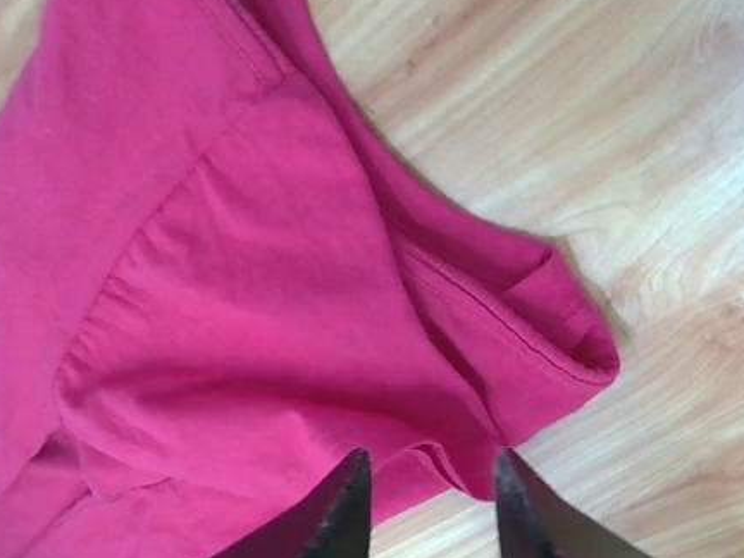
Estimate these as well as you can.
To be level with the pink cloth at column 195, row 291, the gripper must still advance 106 mm.
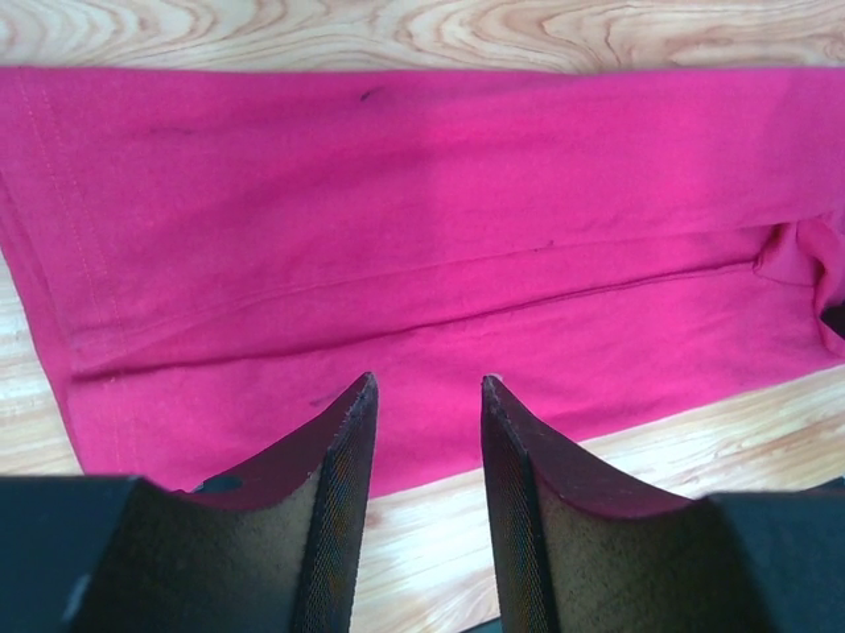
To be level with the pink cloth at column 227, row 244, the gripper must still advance 94 mm.
